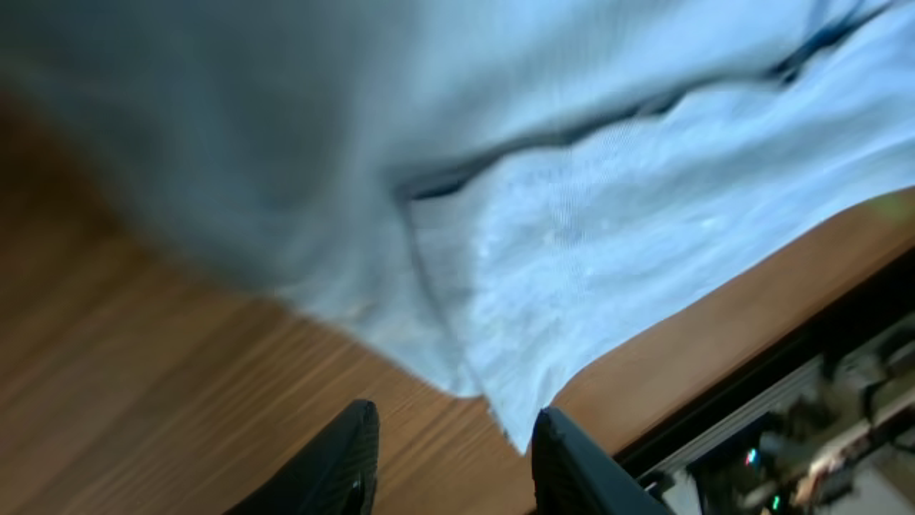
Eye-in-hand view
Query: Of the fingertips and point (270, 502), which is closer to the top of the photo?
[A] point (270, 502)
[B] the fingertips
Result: B
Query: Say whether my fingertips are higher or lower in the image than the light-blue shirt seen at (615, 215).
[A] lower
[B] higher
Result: A
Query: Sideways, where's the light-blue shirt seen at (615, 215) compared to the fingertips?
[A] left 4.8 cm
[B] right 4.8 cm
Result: B
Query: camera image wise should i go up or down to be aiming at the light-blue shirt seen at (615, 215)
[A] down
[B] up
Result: B
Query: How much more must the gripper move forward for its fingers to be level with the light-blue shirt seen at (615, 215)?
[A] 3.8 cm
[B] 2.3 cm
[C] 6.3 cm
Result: C
